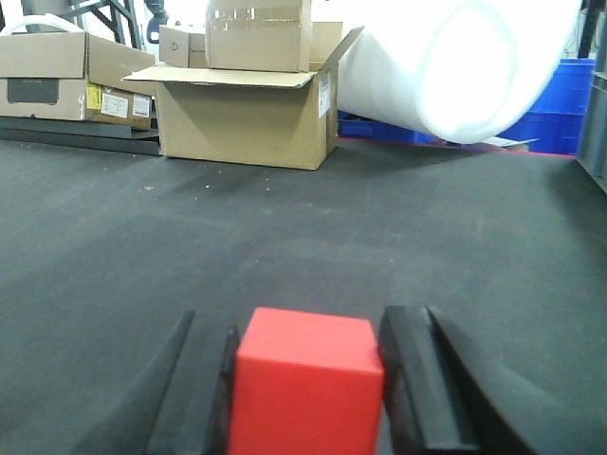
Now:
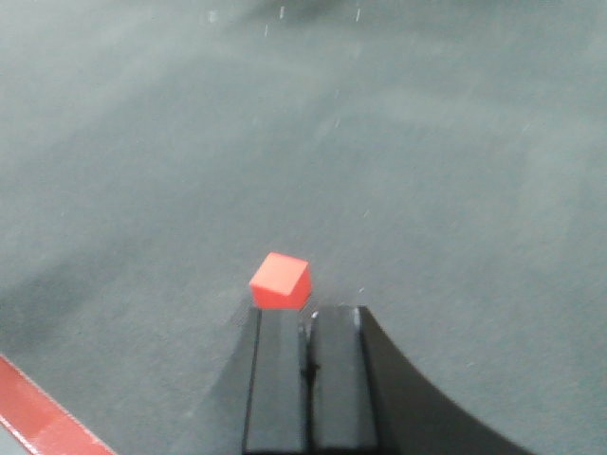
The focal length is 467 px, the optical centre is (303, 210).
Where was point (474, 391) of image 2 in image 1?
hidden
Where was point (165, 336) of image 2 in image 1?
hidden
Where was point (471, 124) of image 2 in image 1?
[354, 259]
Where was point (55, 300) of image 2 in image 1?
[24, 397]
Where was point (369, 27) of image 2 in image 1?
[276, 197]
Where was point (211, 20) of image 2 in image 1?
[148, 190]
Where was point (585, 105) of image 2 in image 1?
[428, 246]
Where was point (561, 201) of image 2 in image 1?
[415, 305]
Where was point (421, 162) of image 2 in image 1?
[320, 284]
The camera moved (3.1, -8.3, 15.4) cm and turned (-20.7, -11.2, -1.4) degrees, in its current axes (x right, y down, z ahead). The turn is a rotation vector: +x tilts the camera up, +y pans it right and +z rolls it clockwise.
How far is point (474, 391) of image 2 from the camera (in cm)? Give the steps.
Match in image 1: hidden, so can't triangulate
Estimated depth ~ 31.6 cm
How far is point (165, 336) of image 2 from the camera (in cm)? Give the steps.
Match in image 1: hidden, so can't triangulate
Estimated depth ~ 37.4 cm
